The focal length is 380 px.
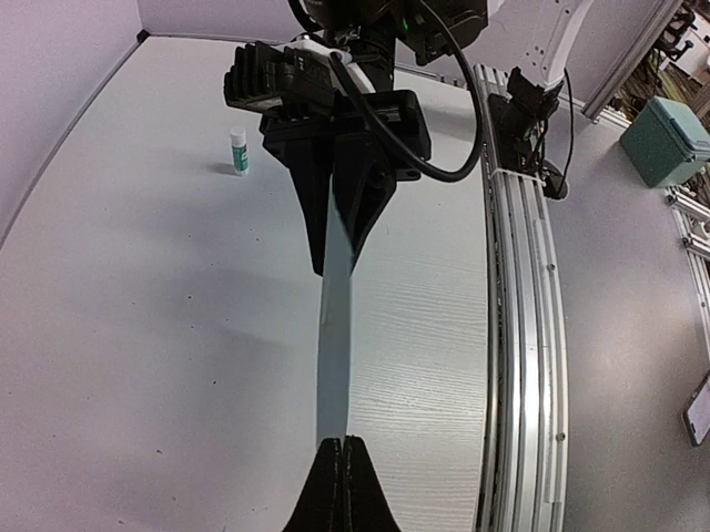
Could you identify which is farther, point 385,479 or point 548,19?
point 548,19

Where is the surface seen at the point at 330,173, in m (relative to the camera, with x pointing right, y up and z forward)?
(-0.009, 0.053, 0.226)

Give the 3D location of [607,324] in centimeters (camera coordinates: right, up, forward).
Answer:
(40.6, -10.0, 48.0)

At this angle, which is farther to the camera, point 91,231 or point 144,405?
point 91,231

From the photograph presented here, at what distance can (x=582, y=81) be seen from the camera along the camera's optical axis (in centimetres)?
67.8

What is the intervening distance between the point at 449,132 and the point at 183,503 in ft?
2.18

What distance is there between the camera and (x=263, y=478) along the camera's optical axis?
1.125 ft

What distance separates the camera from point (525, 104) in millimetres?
532

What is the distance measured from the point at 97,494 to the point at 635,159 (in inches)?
44.38

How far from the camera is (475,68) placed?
704 millimetres

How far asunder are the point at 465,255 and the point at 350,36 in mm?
353

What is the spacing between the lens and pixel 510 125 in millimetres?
597

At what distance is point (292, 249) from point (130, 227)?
225 mm

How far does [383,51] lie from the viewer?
0.25 m

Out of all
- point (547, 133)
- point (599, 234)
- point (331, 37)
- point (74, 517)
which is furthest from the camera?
point (547, 133)

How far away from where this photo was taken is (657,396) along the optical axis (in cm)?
43.3

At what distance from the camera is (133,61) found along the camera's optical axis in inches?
23.92

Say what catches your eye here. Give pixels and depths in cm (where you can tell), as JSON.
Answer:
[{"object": "tiny white bottle", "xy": [237, 150], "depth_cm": 46.2}, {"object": "aluminium rail", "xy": [521, 333], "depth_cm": 45.2}, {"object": "envelope", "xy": [333, 333]}]
